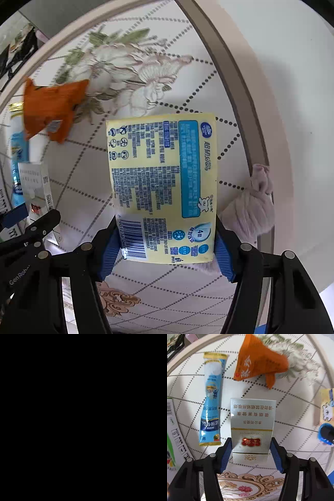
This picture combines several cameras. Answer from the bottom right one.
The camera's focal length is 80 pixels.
Judging by the image, how wide do you think the silver cigarette pack at 252,425 is? Tell me briefly. roughly 52 mm
How far away from the viewer does the silver cigarette pack at 252,425 sit? Tell me briefly. Maybe 98 mm.
What is the direct line distance between the blue stick sachet at 211,401 and the silver cigarette pack at 252,425? Tell me briefly. Approximately 68 mm.
